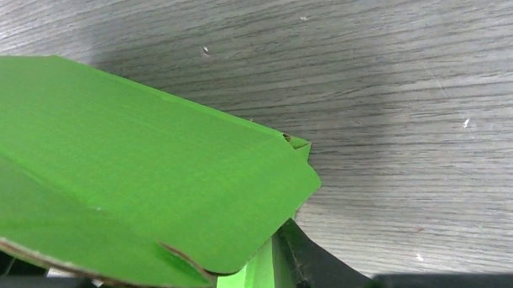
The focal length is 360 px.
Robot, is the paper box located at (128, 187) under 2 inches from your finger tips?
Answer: nope
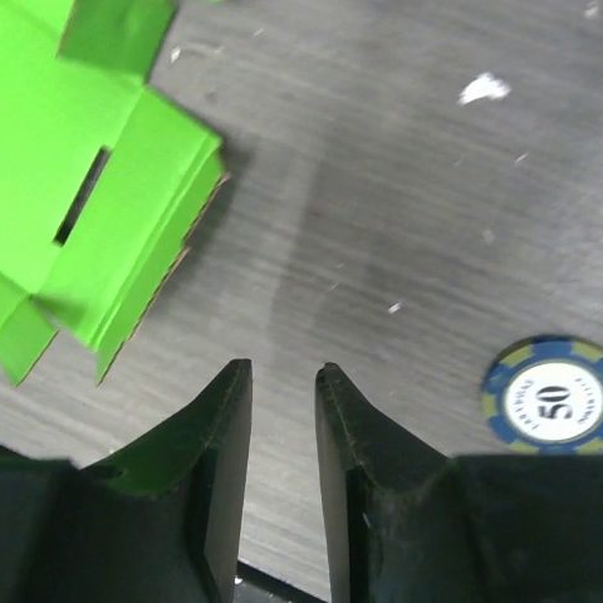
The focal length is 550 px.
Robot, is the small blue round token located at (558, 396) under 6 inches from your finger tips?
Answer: yep
